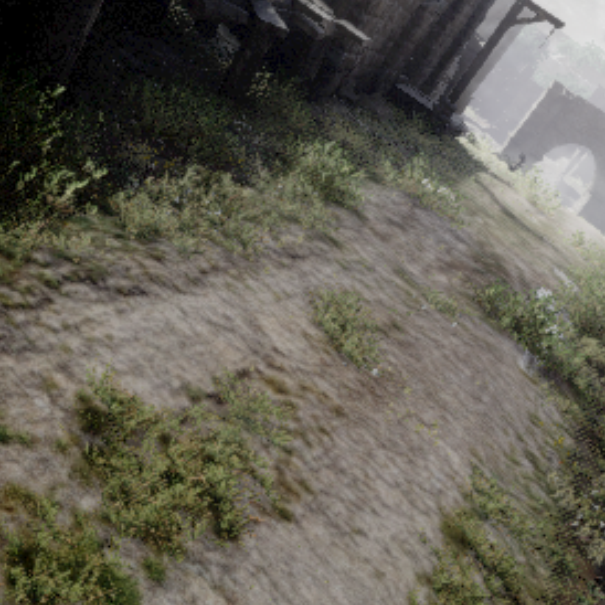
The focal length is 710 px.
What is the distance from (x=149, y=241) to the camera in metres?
5.90

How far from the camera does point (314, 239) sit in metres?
8.14

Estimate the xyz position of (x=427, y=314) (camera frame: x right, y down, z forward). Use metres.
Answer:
(1.44, 0.14, 8.32)

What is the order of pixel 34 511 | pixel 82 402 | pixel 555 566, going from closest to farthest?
pixel 34 511 < pixel 82 402 < pixel 555 566

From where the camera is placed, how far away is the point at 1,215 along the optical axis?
4874mm

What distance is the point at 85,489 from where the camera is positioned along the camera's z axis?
3.50 metres

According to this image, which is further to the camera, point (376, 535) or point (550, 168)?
point (550, 168)

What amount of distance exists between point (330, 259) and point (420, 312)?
1255 millimetres

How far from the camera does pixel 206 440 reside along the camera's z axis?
4.23 meters

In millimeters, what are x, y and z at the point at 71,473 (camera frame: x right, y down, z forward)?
(-1166, 859, 3523)

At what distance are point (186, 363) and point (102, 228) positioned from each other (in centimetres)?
161

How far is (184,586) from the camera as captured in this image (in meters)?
3.36

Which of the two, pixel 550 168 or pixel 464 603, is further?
pixel 550 168

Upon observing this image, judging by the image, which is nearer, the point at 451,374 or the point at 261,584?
the point at 261,584

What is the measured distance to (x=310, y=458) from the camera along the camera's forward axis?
15.4 feet

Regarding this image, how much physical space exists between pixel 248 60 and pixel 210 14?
2424mm

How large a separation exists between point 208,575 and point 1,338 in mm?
1735

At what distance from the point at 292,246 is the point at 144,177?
1.72 meters

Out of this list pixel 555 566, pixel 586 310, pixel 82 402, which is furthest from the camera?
pixel 586 310

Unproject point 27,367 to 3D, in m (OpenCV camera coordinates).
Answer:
(-1.54, 0.36, 3.88)

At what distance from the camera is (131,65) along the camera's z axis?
1017cm

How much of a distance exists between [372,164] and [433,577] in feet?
34.5

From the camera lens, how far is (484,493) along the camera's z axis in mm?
5727
